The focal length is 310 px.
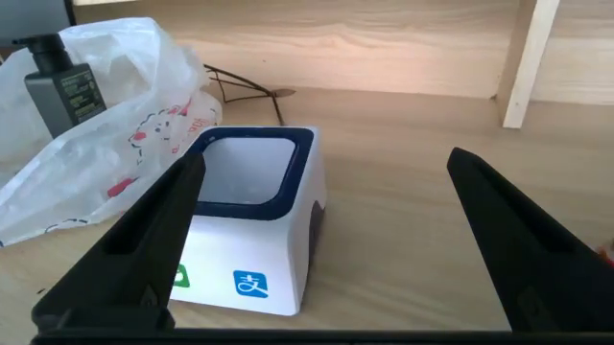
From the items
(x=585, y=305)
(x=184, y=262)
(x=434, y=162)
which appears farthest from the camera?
(x=434, y=162)

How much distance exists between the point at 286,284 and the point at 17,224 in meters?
0.221

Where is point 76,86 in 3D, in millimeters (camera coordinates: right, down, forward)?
(-260, -98, 355)

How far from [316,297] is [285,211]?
0.064m

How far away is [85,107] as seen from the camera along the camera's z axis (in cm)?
36.8

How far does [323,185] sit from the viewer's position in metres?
0.247

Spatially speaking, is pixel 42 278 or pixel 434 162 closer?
pixel 42 278

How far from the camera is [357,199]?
0.274m

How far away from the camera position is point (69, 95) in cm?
34.6

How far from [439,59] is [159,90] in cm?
37.4

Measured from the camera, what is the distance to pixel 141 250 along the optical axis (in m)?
0.078

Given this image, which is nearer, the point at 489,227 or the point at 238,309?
the point at 489,227

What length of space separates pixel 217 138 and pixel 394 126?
246 mm

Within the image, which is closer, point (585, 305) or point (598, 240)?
point (585, 305)

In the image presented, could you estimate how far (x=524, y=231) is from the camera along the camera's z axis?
3.29 inches

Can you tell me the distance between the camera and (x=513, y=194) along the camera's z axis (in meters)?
0.095

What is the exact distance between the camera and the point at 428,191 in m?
0.277

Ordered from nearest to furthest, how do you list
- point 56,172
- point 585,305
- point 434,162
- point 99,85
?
point 585,305 < point 56,172 < point 434,162 < point 99,85

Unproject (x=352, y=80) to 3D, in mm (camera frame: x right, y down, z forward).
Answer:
(78, -153, 519)

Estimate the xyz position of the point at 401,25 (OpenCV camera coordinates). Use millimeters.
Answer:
(138, -210, 447)

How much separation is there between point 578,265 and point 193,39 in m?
0.658

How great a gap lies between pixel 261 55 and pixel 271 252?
18.84 inches

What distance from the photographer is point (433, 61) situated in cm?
45.5
